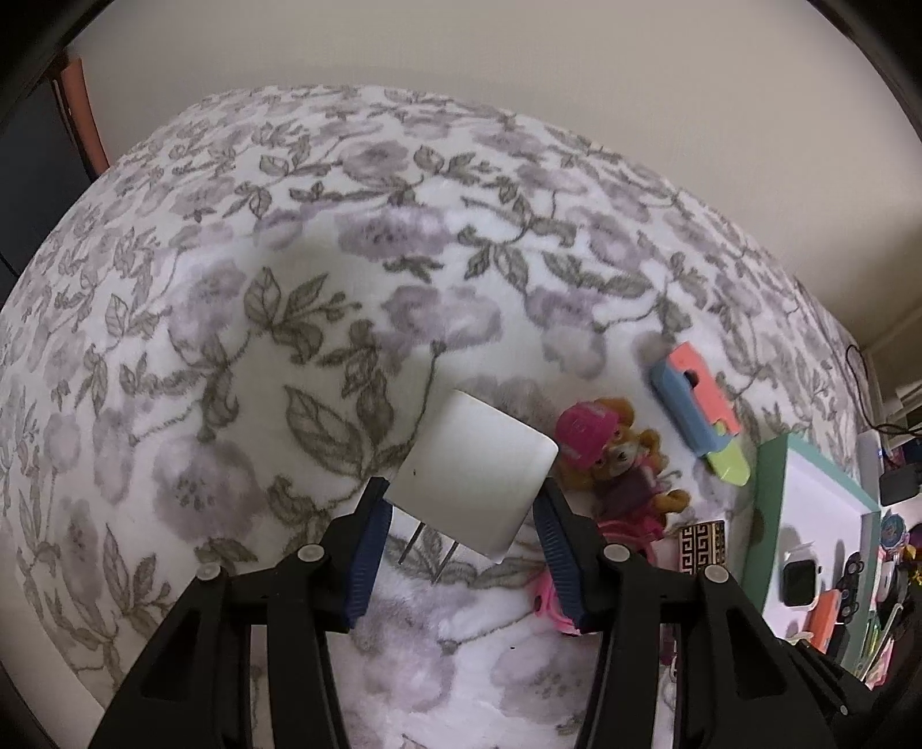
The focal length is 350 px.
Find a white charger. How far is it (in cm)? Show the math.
Location: (479, 473)
Endpoints: (403, 463), (520, 524)
Size in the image = √((520 − 403)² + (524 − 463)²) = 132 px
Physical size ≈ 4.1 cm
Distance from the camera = focal length × physical size / size in the image = 350 × 4.1 / 132 = 10.9 cm
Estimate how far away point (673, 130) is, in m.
0.278
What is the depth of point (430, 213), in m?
0.221
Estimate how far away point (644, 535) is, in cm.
13.9
